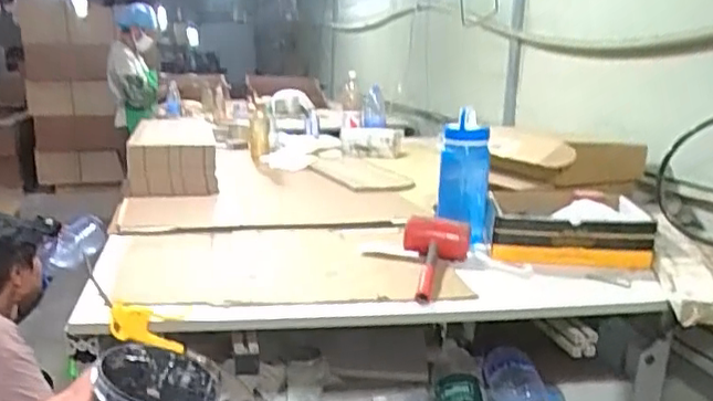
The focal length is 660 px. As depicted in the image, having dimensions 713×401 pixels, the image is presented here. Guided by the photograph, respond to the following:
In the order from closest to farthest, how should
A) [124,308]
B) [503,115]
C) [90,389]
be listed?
1. [90,389]
2. [124,308]
3. [503,115]

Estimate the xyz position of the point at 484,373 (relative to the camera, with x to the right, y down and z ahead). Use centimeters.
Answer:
(28.0, 38.3, 146.7)

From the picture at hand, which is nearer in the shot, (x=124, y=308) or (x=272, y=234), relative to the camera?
(x=124, y=308)

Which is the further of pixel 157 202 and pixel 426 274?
pixel 157 202

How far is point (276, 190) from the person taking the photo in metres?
2.497

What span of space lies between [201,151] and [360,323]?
0.988 m

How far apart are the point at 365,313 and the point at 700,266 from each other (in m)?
0.607

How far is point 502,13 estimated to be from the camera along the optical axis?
257.0 centimetres

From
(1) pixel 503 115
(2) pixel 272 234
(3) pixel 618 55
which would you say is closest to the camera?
(2) pixel 272 234

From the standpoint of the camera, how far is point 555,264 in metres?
1.341

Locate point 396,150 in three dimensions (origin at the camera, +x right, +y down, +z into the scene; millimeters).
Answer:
(150, -190, 2600)

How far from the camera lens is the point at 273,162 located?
260.5 cm

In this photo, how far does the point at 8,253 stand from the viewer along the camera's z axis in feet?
5.360

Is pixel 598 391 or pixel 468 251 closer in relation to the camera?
pixel 468 251

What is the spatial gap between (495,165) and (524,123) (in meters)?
0.773

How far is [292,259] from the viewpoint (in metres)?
1.577

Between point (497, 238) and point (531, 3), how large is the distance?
1409 millimetres

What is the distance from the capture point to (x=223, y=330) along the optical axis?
108.3 cm

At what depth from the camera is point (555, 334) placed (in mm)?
1213

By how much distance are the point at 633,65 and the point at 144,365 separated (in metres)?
1.640

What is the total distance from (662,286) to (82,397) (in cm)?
108.5

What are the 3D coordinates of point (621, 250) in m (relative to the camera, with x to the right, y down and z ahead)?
(0.511, 0.099, 1.337)

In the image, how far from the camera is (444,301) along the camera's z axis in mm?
1143
